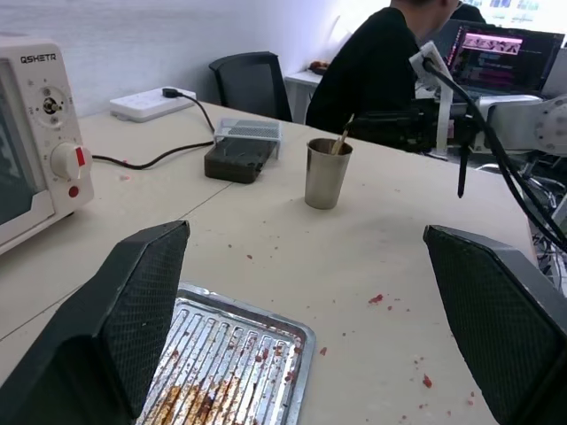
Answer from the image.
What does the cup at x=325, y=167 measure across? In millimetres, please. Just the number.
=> 50
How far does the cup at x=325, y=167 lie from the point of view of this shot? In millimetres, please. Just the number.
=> 458
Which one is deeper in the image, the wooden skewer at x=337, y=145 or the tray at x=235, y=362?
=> wooden skewer
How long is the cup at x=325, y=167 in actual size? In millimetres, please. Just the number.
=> 101
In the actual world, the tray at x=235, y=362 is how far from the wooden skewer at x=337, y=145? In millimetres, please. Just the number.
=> 314
